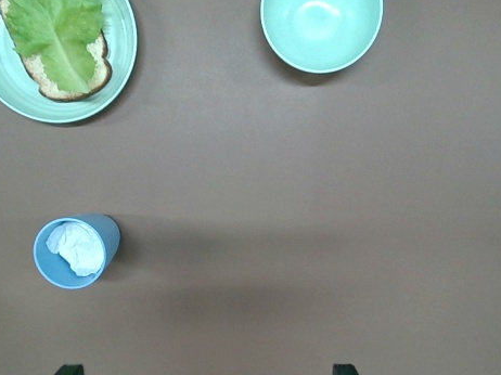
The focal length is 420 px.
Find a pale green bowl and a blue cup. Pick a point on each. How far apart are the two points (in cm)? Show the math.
Pale green bowl: at (321, 7), depth ≈ 49.9 cm
Blue cup: at (51, 264), depth ≈ 47.9 cm
Gap across the image ≈ 43.8 cm
Depth gap = 49.9 - 47.9 = 2.0 cm
Straight-line distance = √(gap across the image² + depth gap²) = √(43.8² + 2.0²) = 43.8 cm
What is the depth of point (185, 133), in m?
0.536
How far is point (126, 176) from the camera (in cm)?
54.5
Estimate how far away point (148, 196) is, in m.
0.549
